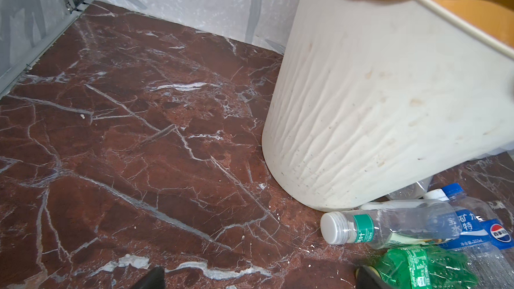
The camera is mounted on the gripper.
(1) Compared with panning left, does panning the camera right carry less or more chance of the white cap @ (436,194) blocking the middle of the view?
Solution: more
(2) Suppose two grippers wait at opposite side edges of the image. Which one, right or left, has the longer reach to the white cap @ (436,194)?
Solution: left
